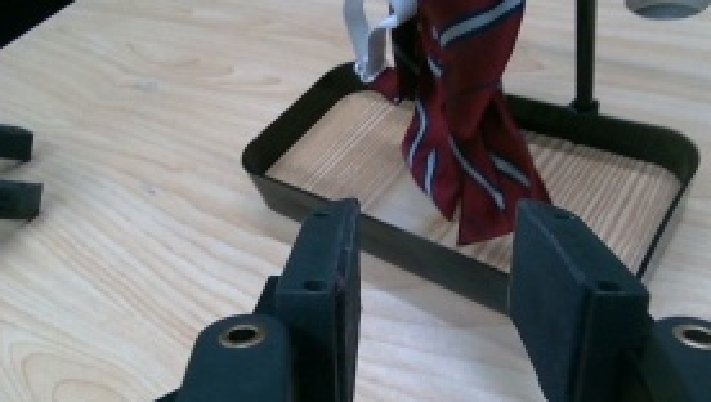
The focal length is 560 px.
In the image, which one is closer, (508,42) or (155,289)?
(508,42)

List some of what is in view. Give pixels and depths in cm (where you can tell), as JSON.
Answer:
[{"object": "dark red striped bow tie", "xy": [464, 112]}, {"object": "black-rimmed tray", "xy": [452, 258], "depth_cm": 21.7}]

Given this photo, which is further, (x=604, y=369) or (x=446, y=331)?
(x=446, y=331)

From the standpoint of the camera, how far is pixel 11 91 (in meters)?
0.49

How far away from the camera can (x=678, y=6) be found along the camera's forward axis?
1.154 feet

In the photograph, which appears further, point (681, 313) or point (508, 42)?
point (681, 313)

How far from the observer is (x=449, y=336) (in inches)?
8.81

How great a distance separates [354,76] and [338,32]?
0.10m

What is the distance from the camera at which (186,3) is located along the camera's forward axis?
0.53 m

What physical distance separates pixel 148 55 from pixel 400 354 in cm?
36.2

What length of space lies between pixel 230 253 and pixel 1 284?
139 mm

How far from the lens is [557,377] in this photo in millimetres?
80

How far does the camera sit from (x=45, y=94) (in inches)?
18.68

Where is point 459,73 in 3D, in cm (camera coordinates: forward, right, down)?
(16.6, 3.1, -3.8)

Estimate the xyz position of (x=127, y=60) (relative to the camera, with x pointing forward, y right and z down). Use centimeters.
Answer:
(47.7, -18.6, -11.5)

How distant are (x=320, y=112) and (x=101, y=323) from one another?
161 mm

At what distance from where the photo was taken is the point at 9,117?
46.4 cm

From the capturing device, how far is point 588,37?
0.725ft
